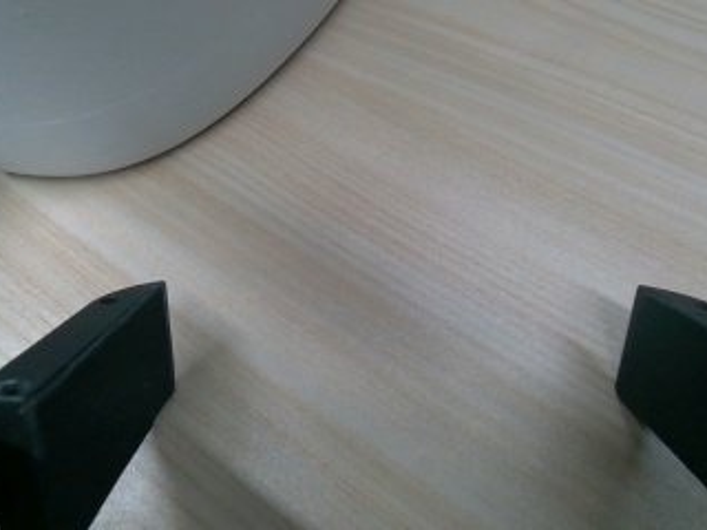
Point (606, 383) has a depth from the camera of 10 centimeters.
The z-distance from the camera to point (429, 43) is 15 centimeters.
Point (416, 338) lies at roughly 11 centimeters from the camera.
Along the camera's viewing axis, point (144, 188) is 13 centimeters out.
